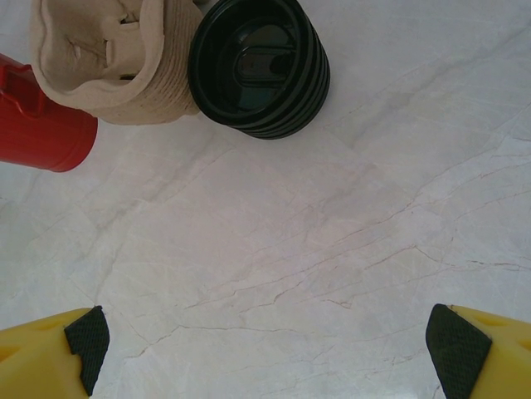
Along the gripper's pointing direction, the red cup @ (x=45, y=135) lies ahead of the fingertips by 9 in.
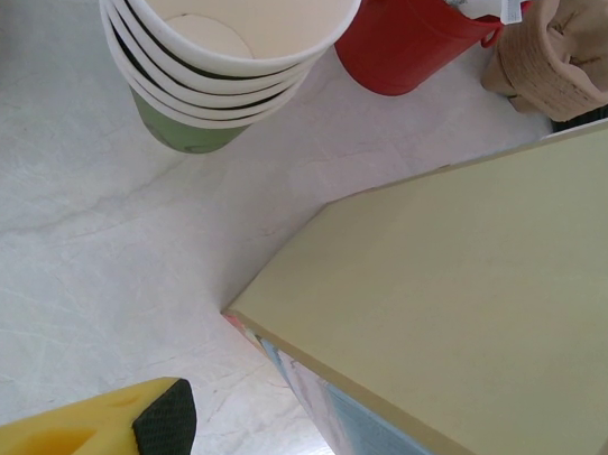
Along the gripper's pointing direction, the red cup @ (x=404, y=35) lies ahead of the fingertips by 10 in.
